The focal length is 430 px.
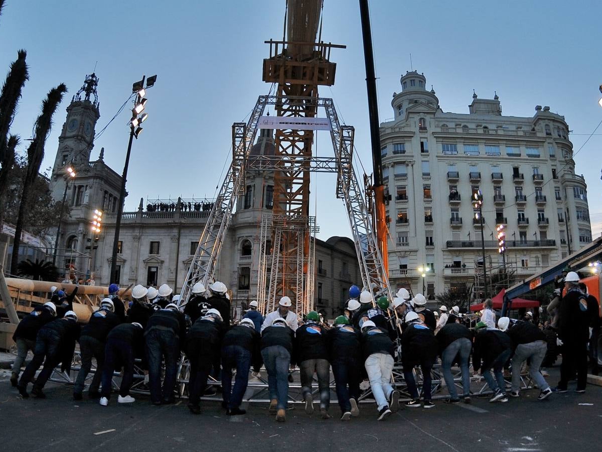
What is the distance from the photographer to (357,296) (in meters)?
11.6

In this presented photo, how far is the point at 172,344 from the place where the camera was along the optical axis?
727 cm

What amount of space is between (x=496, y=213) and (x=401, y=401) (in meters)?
49.6

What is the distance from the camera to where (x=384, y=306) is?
10.5 m

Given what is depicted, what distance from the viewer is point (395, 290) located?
4840 cm

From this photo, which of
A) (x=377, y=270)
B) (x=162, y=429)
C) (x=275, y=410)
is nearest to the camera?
(x=162, y=429)

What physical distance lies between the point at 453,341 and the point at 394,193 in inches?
1803

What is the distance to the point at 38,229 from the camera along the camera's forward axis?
3298 centimetres

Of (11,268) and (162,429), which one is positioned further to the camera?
(11,268)

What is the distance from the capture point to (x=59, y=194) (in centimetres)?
5255

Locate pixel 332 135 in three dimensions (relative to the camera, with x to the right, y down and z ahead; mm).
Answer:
(1187, -3417, 16486)

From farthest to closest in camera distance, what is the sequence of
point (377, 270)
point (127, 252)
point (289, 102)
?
point (127, 252), point (289, 102), point (377, 270)

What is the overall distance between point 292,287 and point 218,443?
20.7 metres

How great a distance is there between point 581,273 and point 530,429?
9032mm

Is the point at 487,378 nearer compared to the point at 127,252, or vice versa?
the point at 487,378

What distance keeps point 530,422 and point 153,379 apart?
5.79 metres

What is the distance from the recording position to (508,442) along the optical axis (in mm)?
5088

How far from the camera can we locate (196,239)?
151ft

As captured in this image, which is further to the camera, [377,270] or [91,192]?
[91,192]

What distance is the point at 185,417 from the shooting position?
637 centimetres

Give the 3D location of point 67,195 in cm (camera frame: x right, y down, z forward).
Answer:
(-2684, -349, 4952)

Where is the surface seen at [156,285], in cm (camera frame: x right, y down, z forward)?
(-1490, 614, 4462)

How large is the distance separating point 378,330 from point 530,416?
8.14ft
